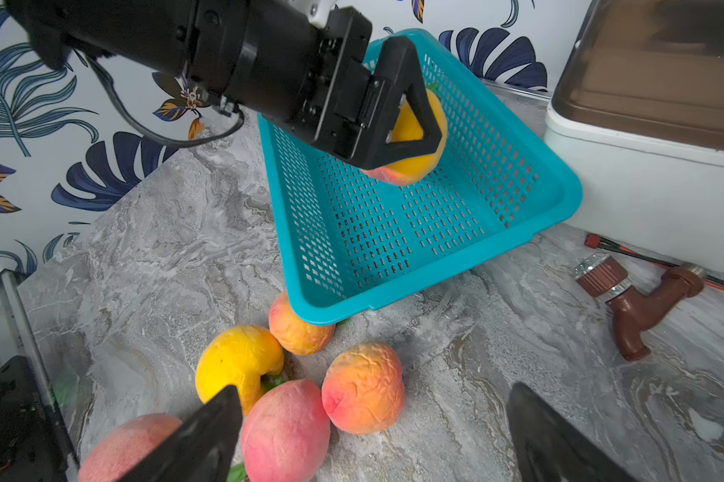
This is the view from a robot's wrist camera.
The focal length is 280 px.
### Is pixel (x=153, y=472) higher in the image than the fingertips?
Nope.

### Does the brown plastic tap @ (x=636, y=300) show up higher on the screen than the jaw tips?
Yep.

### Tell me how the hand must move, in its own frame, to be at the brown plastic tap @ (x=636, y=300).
9.2 in to the right / 2.7 in down / 5.6 in forward.

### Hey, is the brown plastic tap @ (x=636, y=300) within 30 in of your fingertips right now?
Yep.

